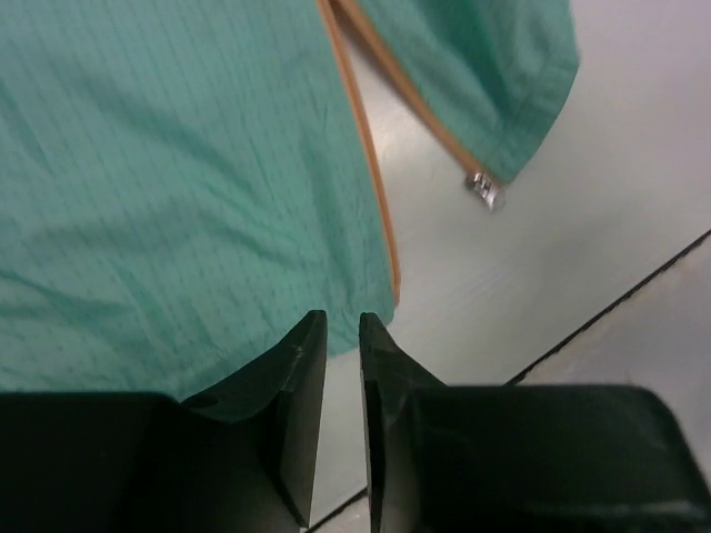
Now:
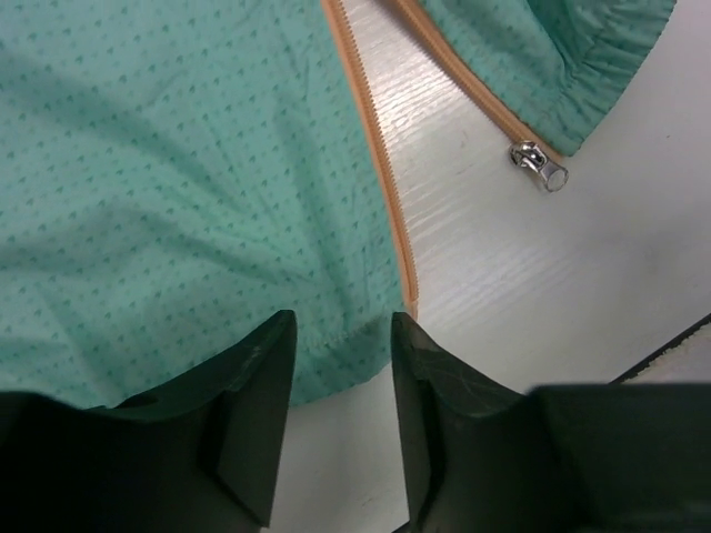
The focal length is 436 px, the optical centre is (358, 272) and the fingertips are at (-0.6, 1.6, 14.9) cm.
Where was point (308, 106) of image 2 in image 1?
[325, 137]
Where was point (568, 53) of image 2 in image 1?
[505, 113]
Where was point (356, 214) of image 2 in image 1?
[358, 217]
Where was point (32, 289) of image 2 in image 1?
[107, 262]
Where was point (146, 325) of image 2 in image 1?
[191, 296]
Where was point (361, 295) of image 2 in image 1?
[361, 277]
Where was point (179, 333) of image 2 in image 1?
[217, 304]
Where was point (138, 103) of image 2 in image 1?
[203, 126]
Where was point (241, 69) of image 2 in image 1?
[277, 107]
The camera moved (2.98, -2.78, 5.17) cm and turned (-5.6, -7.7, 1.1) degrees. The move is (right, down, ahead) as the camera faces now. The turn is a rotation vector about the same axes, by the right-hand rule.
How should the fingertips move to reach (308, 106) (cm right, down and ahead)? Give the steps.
Same point in image 1: (325, 137)
Lens distortion: small
With the camera's turn undone = (325, 137) rotated by (5.6, 7.7, -1.1) degrees = (381, 89)
Disparity in x = 381 − 308 = 73 px
Pixels from centre = 381 − 358 = 23 px
Depth = (focal length × move right − pixels from centre × move ahead) ÷ disparity = (436 × 2.98 − 23 × 5.17) ÷ 73 = (1299.28 − 118.91) ÷ 73 = 1180.37 ÷ 73 = 16.2 cm
Right of the camera = (x − centre x) × depth ÷ focal length = (308 − 358) × 16.2 ÷ 436 = -1.9 cm
Down from the camera = (y − centre y) × depth ÷ focal length = (106 − 272) × 16.2 ÷ 436 = -6.2 cm
Offset = (right, down, depth) − fingertips = (-1.9, -6.2, 16.2) − (-0.6, 1.6, 14.9) = (-1.3, -7.8, 1.3) cm
Between the fingers? no
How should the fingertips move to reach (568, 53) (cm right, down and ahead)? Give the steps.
Same point in image 1: (505, 113)
Lens distortion: small, but the shift is too small to rely on once the turn is undone
Estimated depth ≈ 17.6 cm
Right of the camera ≈ 8.6 cm
Down from the camera ≈ -9.0 cm
Offset = (right, down, depth) − fingertips = (8.6, -9.0, 17.6) − (-0.6, 1.6, 14.9) = (9.2, -10.6, 2.7) cm
Between the fingers? no
